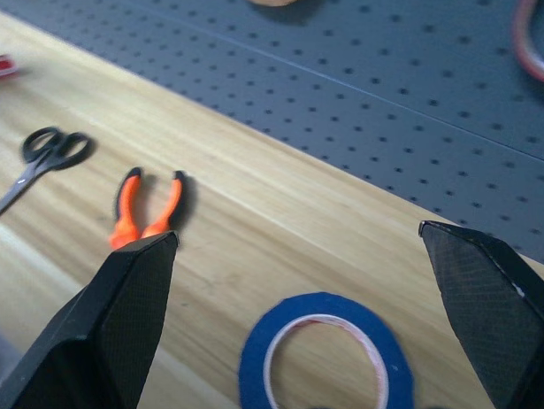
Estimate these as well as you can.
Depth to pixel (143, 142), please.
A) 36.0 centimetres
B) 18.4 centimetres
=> A
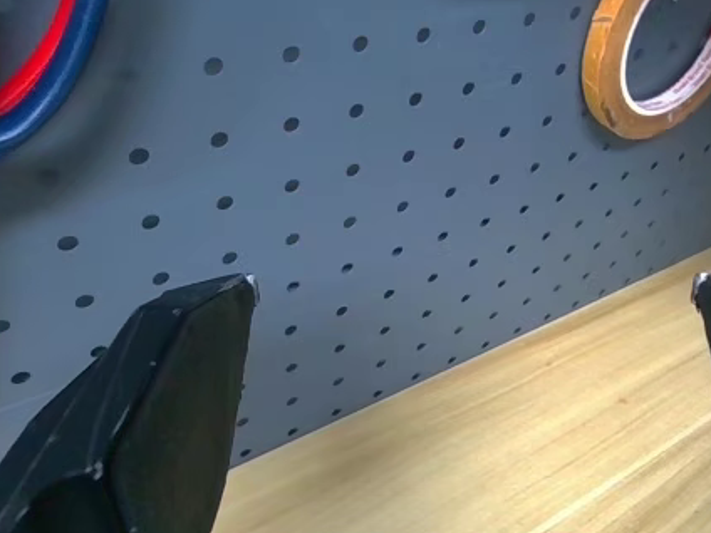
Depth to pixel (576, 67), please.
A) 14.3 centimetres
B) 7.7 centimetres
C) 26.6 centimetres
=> C
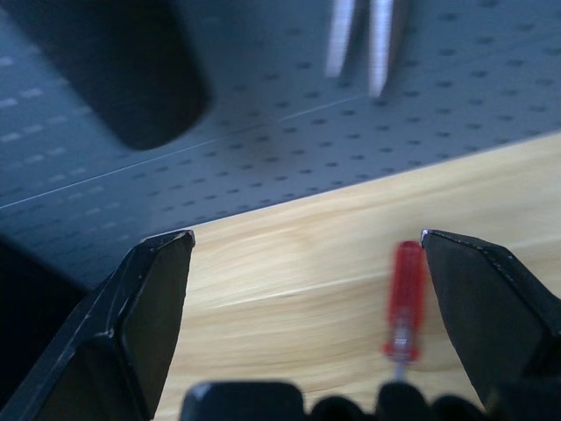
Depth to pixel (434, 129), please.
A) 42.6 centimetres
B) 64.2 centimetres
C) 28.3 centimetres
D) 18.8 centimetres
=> C
